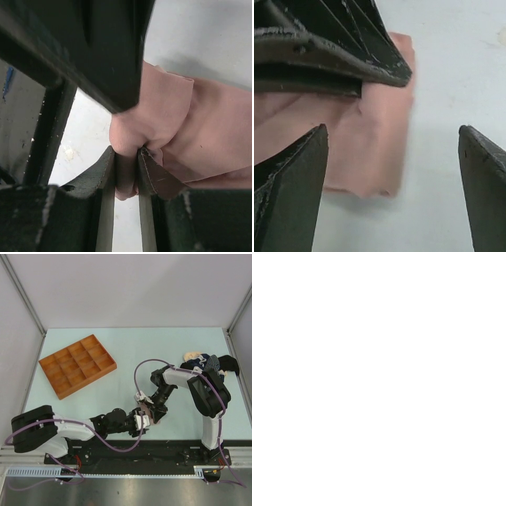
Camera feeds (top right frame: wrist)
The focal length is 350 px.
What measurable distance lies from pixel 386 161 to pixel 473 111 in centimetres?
6.2

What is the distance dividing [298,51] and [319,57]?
12 mm

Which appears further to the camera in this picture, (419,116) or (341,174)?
(419,116)

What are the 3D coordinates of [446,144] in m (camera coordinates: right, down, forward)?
(0.039, 0.010, 0.203)

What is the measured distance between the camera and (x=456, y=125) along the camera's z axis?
204mm

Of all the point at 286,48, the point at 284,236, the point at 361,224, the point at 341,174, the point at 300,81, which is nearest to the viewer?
the point at 284,236

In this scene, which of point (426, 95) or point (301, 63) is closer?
point (301, 63)

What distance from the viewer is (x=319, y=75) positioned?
168mm

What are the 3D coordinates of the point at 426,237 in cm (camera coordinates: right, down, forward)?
(2.6, 6.1, 19.6)

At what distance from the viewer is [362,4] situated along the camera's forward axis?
6.88 inches

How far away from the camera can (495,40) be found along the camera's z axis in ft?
0.682

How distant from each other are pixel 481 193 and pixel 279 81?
9.6cm

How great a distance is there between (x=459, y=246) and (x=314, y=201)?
0.098m

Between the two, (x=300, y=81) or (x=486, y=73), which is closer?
(x=300, y=81)

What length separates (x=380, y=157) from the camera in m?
0.180

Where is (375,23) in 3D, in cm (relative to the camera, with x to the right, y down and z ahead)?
(-0.3, -5.4, 18.0)

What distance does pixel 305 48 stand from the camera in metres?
0.132

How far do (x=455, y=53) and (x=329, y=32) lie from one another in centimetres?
9.2

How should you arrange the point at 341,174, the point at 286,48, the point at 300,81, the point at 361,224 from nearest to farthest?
the point at 286,48
the point at 300,81
the point at 341,174
the point at 361,224

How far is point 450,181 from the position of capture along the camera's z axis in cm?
19.9

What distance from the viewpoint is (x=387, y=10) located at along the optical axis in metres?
0.231

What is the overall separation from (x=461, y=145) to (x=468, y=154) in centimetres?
1.4

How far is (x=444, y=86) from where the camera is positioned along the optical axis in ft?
0.690
